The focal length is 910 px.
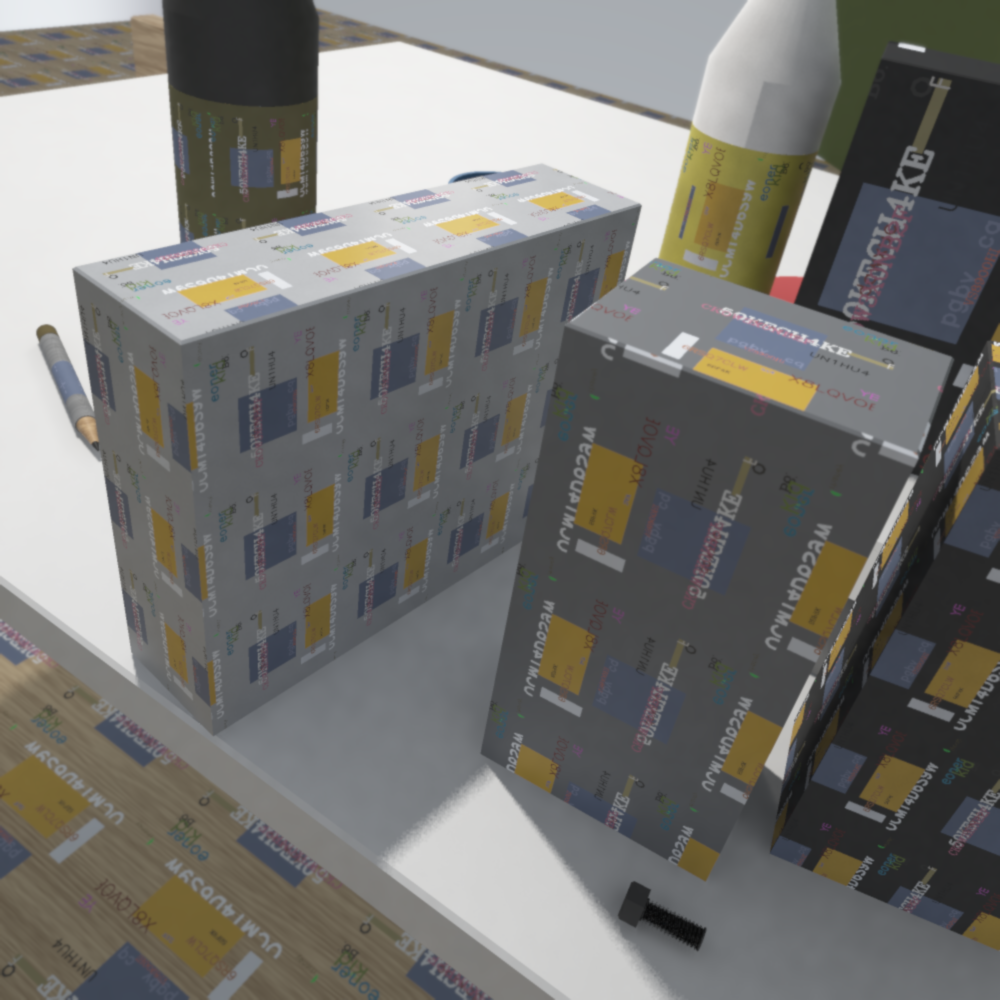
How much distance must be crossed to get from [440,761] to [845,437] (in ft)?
0.649

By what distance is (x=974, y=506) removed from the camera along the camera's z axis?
23.1cm

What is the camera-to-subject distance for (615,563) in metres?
0.267

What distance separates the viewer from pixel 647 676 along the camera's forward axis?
282 millimetres

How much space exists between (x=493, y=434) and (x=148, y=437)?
14.7cm

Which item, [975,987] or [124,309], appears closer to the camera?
[124,309]

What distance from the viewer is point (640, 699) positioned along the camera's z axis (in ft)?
0.947

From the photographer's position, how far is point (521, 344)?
36.1 centimetres

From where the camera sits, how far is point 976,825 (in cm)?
28.5

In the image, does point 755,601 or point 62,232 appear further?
point 62,232

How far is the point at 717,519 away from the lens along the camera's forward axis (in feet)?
0.796

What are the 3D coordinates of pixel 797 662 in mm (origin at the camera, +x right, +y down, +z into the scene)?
(82, 45, 252)

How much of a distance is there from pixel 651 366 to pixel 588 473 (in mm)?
39

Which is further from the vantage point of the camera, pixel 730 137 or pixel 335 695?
pixel 730 137

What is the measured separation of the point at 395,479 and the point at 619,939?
17.5 cm

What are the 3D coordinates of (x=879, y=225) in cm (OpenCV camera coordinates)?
(20.1, -14.6, 48.5)

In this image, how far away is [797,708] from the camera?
0.386 m

